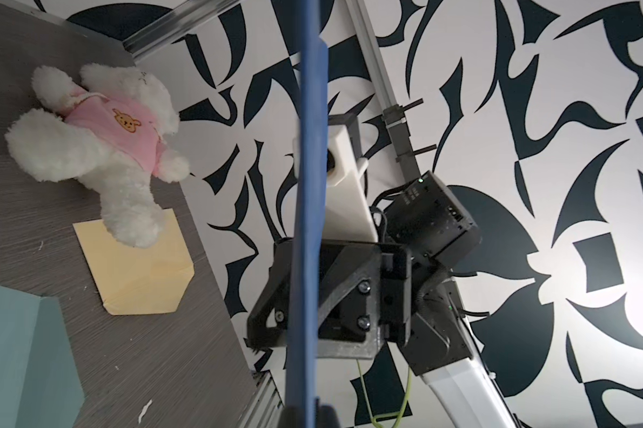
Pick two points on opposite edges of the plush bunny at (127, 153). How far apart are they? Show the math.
Actual size ≈ 21.6 cm
Opposite edges: (32, 109), (181, 179)
Size in the image = sqrt((181 - 32)^2 + (179 - 109)^2) = 165 px
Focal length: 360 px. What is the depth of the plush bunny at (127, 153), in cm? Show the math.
Distance = focal length * actual size / size in the image = 360 * 21.6 / 165 = 47.1 cm
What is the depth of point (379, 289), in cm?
23.3
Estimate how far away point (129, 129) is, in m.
0.516
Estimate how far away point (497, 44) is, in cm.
64.3
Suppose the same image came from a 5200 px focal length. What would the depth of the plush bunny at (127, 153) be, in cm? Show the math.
Distance = focal length * actual size / size in the image = 5200 * 21.6 / 165 = 680.7 cm
